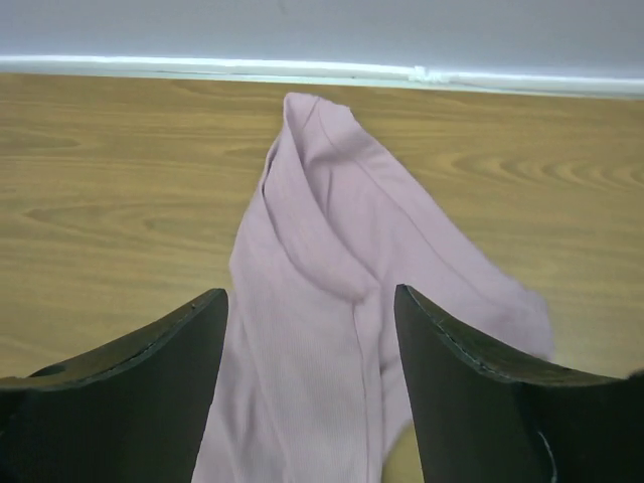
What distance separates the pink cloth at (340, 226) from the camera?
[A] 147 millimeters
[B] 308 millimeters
[B]
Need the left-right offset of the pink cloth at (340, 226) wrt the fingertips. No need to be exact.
19 millimeters right
